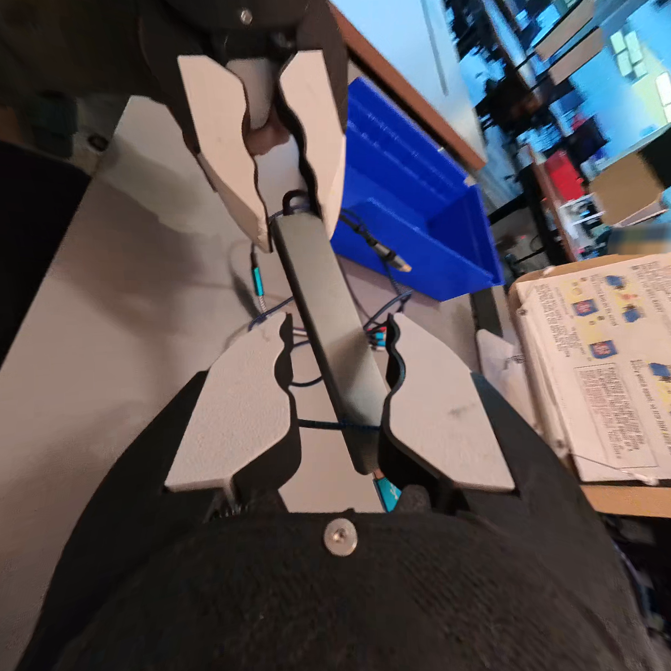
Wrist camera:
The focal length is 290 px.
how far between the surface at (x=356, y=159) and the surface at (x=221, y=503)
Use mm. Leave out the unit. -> 511
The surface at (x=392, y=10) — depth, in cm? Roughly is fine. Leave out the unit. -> 76
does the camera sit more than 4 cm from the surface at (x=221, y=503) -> yes
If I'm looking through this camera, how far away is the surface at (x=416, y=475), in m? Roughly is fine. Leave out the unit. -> 0.07
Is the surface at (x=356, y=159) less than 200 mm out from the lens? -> no
